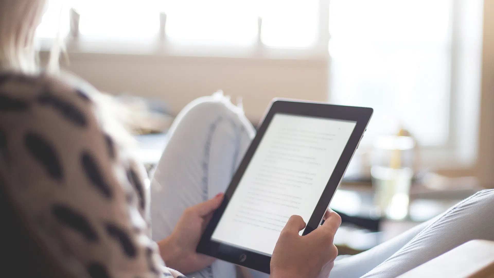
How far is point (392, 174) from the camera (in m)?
1.72
